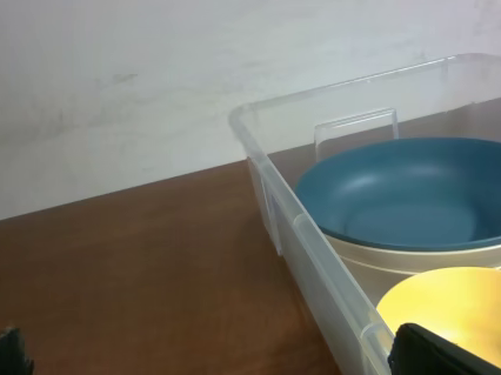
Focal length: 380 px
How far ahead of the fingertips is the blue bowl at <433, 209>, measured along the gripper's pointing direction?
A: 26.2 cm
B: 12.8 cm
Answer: A
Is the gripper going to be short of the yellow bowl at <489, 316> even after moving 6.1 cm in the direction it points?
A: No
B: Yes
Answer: B
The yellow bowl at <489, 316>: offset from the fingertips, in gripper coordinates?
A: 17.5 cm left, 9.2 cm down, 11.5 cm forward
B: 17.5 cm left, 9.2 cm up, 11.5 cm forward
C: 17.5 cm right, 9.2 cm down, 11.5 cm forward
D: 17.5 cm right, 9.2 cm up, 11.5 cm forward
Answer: C
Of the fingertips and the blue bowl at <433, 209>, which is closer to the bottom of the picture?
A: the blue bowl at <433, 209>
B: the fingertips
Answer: B
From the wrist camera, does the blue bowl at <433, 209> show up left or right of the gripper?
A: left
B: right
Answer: B
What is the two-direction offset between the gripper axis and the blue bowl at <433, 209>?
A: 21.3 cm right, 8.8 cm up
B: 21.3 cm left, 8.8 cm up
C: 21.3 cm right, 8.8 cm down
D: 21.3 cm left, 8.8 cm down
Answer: C
